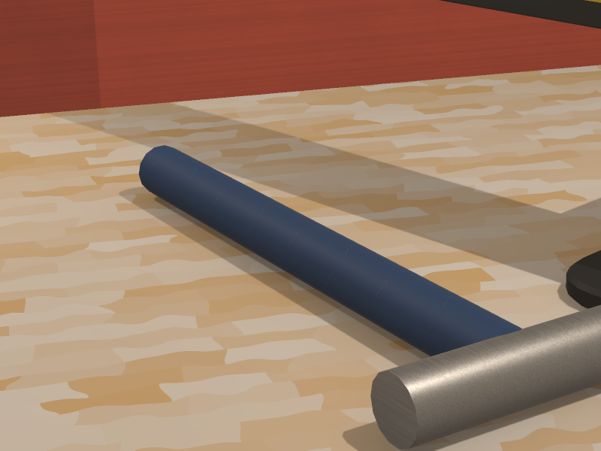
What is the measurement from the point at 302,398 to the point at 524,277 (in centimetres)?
14.4

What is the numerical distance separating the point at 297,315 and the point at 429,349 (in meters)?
0.07

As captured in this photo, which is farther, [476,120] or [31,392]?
[476,120]

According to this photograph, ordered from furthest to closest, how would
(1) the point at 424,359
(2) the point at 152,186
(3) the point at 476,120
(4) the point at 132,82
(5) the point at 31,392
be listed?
(4) the point at 132,82, (3) the point at 476,120, (2) the point at 152,186, (5) the point at 31,392, (1) the point at 424,359

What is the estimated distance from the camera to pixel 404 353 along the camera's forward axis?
0.56 meters

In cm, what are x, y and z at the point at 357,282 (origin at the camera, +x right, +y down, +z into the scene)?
(2.2, 2.2, 57.6)

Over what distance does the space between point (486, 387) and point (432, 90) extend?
449 millimetres

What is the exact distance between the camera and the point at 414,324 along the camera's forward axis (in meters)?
0.55

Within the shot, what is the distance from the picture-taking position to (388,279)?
56.6cm

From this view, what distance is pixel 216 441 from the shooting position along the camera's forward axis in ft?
1.63

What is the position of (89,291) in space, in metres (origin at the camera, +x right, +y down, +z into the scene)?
(-0.089, 0.028, 0.624)

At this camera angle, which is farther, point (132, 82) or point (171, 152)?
point (132, 82)

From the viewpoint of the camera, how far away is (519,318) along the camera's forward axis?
588 millimetres

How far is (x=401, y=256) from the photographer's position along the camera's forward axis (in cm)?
65.4

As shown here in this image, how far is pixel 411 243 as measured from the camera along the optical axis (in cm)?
66.9

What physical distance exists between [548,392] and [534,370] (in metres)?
0.01

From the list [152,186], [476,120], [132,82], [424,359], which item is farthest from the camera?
[132,82]

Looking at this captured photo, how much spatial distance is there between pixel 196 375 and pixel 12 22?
1.455ft

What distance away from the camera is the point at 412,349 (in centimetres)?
56.3

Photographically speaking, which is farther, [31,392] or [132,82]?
[132,82]

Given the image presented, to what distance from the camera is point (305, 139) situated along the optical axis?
82.5 cm

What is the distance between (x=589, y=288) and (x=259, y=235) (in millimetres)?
142

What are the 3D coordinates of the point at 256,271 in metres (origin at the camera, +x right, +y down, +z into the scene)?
(-0.019, 0.020, 0.641)
